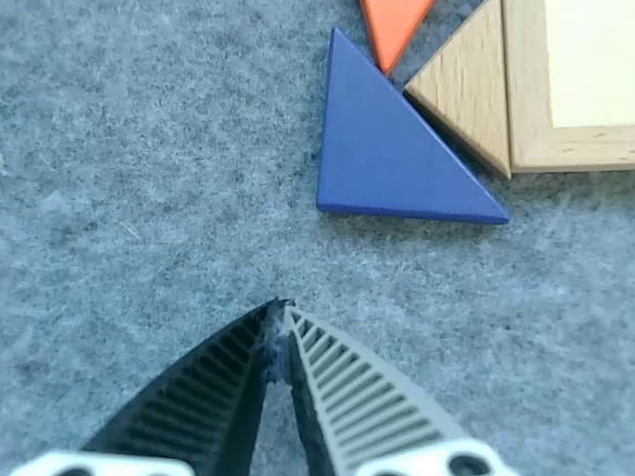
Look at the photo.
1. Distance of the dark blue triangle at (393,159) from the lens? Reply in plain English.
About 4.7 in.
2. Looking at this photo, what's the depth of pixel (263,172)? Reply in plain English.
That's 5.2 in.
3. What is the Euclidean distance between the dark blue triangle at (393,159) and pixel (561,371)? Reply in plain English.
About 2.6 in.
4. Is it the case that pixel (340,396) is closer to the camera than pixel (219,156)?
yes
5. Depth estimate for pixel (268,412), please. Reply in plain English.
It's about 5.0 in away.
